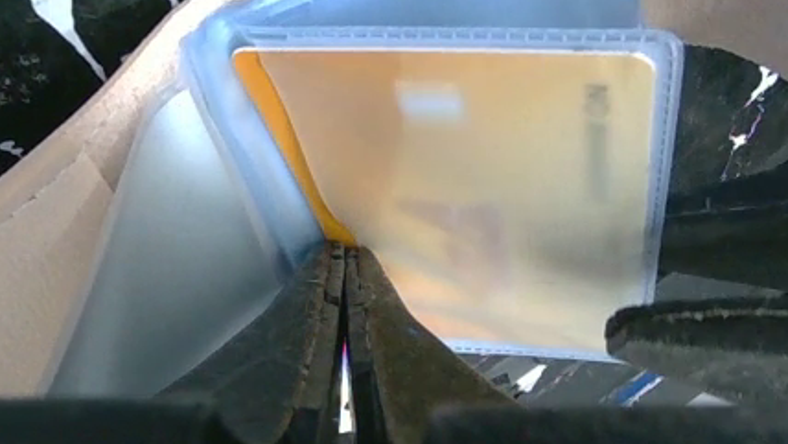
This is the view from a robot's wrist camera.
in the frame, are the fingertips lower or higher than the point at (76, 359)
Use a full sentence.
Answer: The fingertips are higher in the frame.
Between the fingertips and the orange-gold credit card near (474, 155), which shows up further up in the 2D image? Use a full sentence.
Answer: The orange-gold credit card near (474, 155) is further up in the 2D image.
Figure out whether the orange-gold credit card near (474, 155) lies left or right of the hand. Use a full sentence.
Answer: The side of the gripper that the orange-gold credit card near (474, 155) is on is the right.
